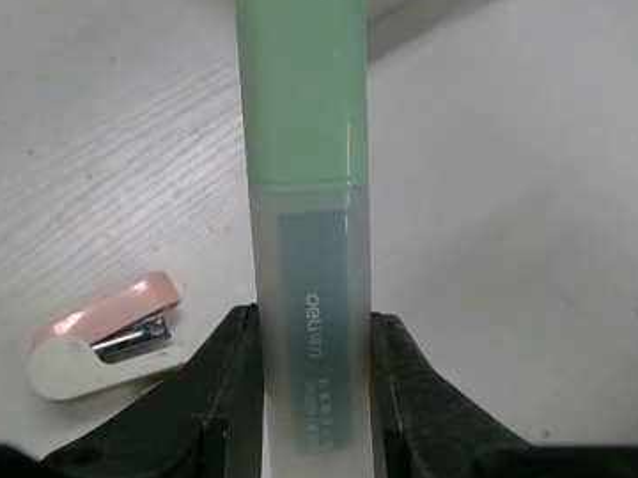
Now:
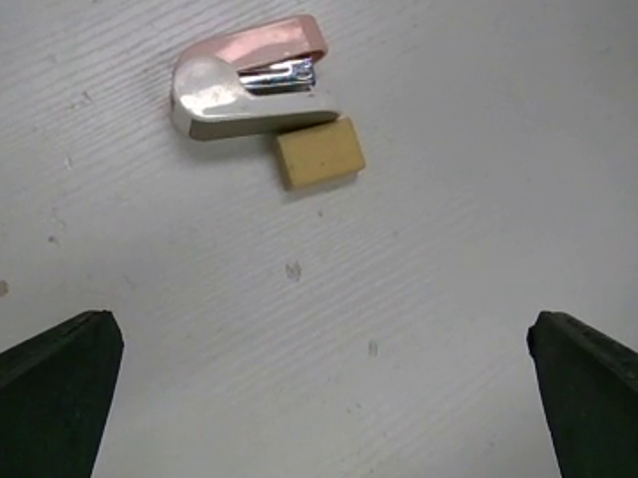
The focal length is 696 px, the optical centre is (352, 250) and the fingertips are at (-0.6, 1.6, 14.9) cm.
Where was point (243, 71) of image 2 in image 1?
[97, 341]
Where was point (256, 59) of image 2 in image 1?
[108, 328]
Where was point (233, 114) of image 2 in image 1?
[86, 389]
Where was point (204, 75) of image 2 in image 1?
[56, 358]
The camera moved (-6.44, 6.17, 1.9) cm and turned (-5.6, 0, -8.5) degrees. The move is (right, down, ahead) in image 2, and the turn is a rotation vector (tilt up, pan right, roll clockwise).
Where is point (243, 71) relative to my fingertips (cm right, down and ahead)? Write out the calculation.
In image 1: (97, 341)
Lens distortion: small
With the camera's turn undone = (97, 341) rotated by (5.6, 0, 8.5) degrees = (93, 234)
Parallax in y = 234 - 71 = 163 px
Pixels from centre = 234 - 250 = -16 px
Depth = (focal length · move down - pixels from centre · move ahead) / parallax = (696 · 6.17 - (-16) · 1.9) / 163 = (4294.32 - (-30.4)) / 163 = 4324.72 / 163 = 26.5 cm
Right of the camera = (x - centre x) · depth / focal length = (243 - 352) · 26.5 / 696 = -4.2 cm
Down from the camera = (y - centre y) · depth / focal length = (71 - 250) · 26.5 / 696 = -6.8 cm
From the fingertips = (right, down, depth) - fingertips = (-4.2, -6.8, 26.5) - (-0.6, 1.6, 14.9) = (-3.6, -8.4, 11.6) cm
Between the fingers? no
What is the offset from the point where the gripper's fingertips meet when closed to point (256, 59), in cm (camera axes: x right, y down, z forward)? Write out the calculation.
In image 1: (108, 328)
Lens distortion: small
With the camera's turn undone = (108, 328) rotated by (5.6, 0, 8.5) degrees = (105, 223)
Parallax in y = 223 - 59 = 164 px
Pixels from centre = 223 - 250 = -27 px
Depth = (focal length · move down - pixels from centre · move ahead) / parallax = (696 · 6.17 - (-27) · 1.9) / 164 = (4294.32 - (-51.3)) / 164 = 4345.62 / 164 = 26.5 cm
Right of the camera = (x - centre x) · depth / focal length = (256 - 352) · 26.5 / 696 = -3.7 cm
Down from the camera = (y - centre y) · depth / focal length = (59 - 250) · 26.5 / 696 = -7.3 cm
From the fingertips = (right, down, depth) - fingertips = (-3.7, -7.3, 26.5) - (-0.6, 1.6, 14.9) = (-3.1, -8.9, 11.6) cm
Between the fingers? no
